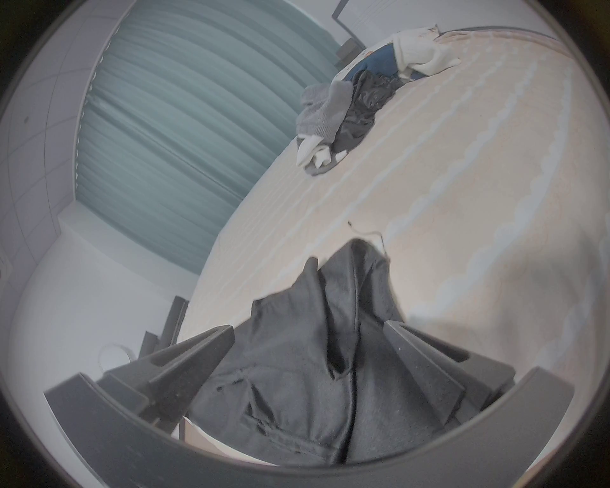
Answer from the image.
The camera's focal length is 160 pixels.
Prompt: If I'm looking through this camera, how far away is point (257, 264)? A rough figure will do.
Response: approximately 0.36 m

Prompt: What is the Euclidean distance between point (417, 305) and point (351, 316)? A rough figure will do.
Response: approximately 0.05 m

Prompt: point (351, 316) vs point (330, 122), which is further away
Response: point (330, 122)

Prompt: Report the depth value at point (451, 267). A rough figure will do.
Response: approximately 0.09 m

Prompt: Looking at this photo, what's the depth of point (393, 256)? A rough figure will do.
Response: approximately 0.13 m

Prompt: Tell me how far it is between point (349, 337) and point (330, 122). A rough figure will do.
Response: approximately 0.33 m

